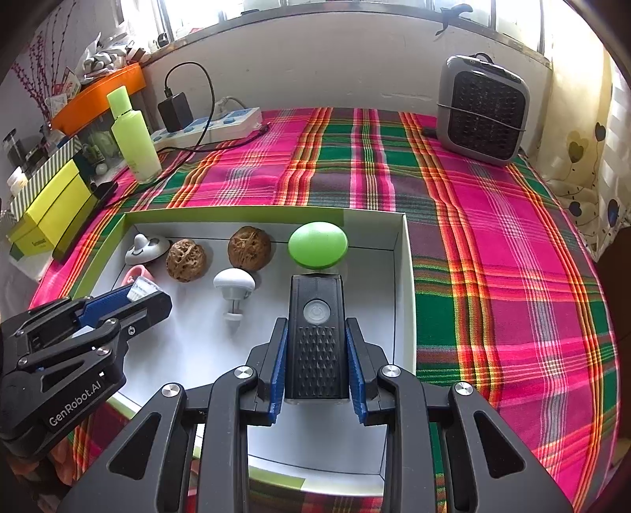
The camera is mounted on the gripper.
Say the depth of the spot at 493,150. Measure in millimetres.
211 mm
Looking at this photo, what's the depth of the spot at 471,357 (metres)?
0.114 m
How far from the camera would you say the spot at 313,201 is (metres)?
0.204 m
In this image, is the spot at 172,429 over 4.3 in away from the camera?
nope
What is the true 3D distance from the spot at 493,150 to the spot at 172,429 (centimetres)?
35.8 cm
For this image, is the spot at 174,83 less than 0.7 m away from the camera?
yep
